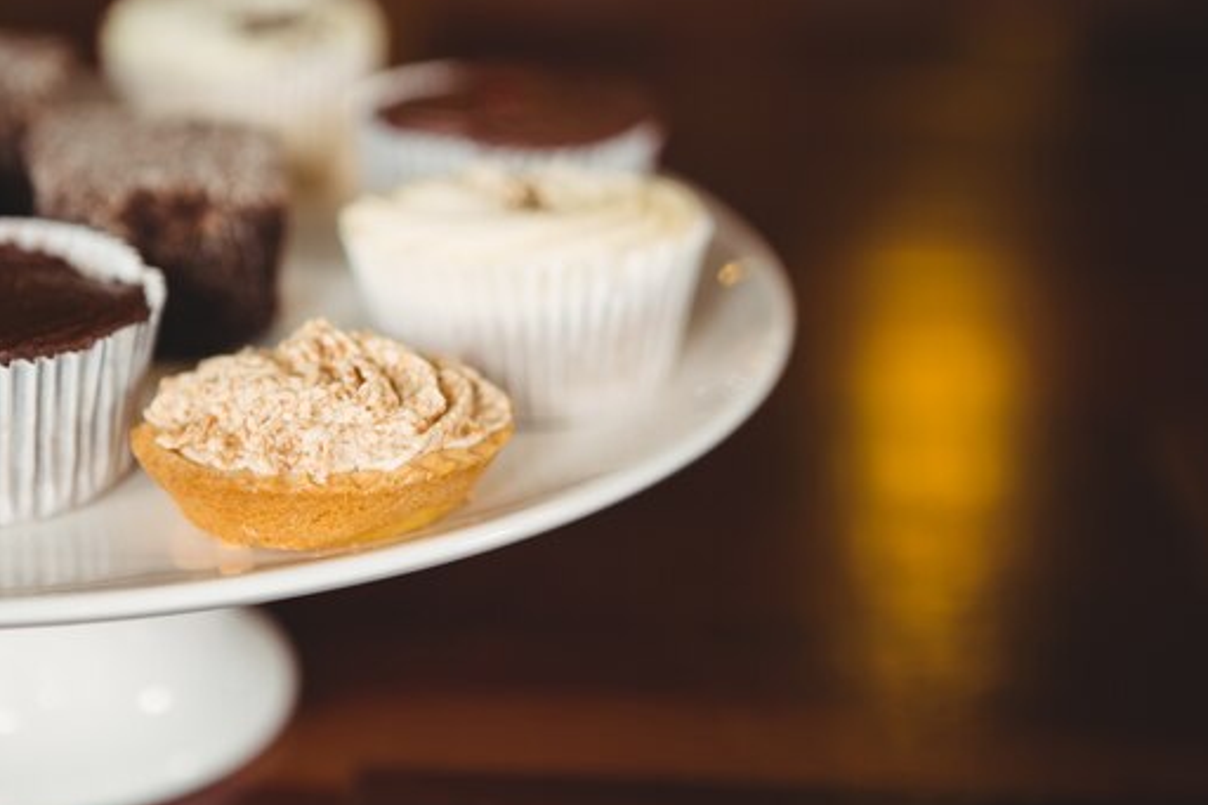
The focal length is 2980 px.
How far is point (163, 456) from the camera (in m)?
0.512
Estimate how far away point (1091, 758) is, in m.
0.584
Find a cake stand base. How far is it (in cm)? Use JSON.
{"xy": [27, 714], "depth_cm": 55.0}
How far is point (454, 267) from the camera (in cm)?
56.8
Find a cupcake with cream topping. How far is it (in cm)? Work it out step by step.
Pixel: (322, 440)
Edges: (133, 449), (510, 426)
Span in the image = √((510 - 133)² + (449 - 426)²) = 378 px
Physical span ≈ 6.5 cm
Distance = focal length × physical span / span in the image = 2980 × 6.5 / 378 = 51.2 cm
